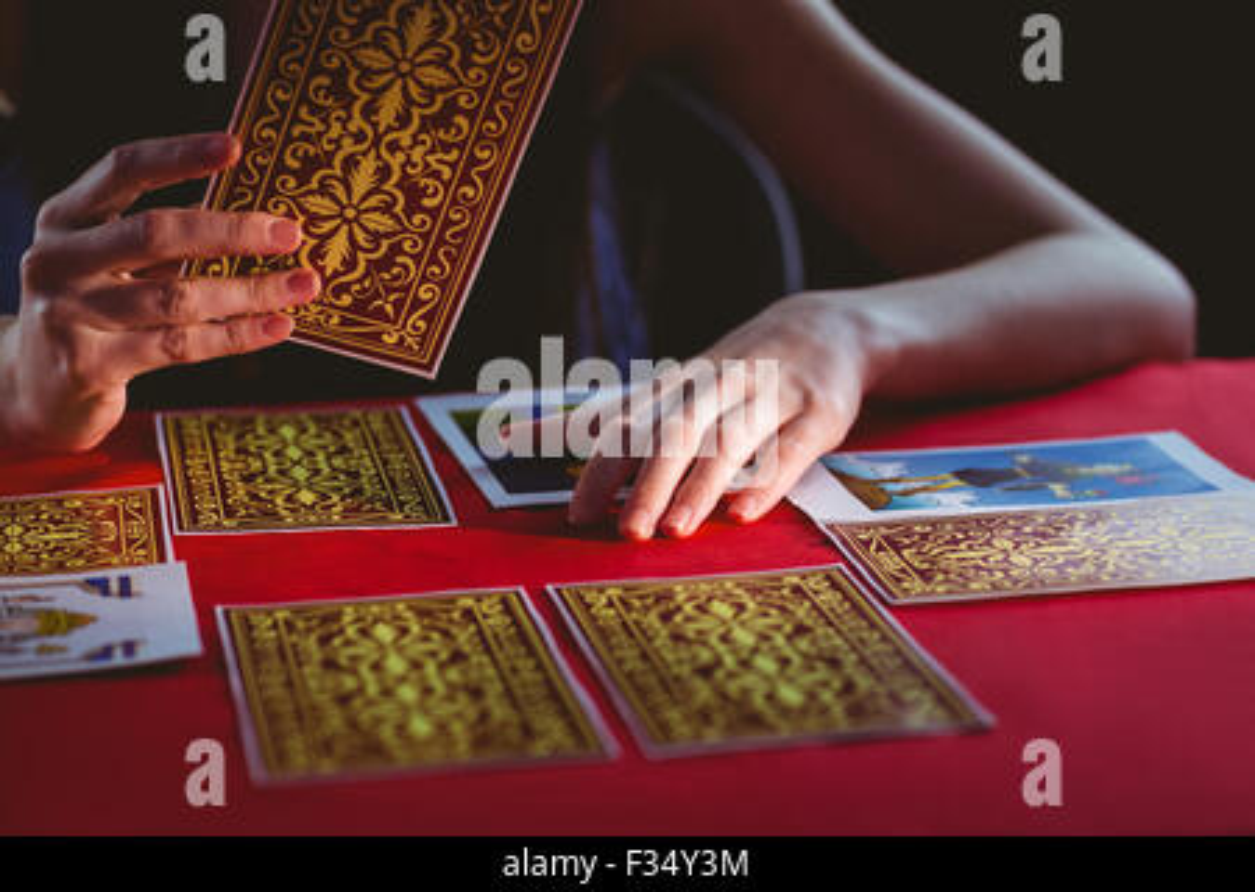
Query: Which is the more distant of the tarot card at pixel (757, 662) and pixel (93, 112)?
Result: Pixel (93, 112).
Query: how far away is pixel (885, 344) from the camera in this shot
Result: 0.710 meters.
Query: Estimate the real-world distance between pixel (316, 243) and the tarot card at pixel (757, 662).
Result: 0.187 meters.
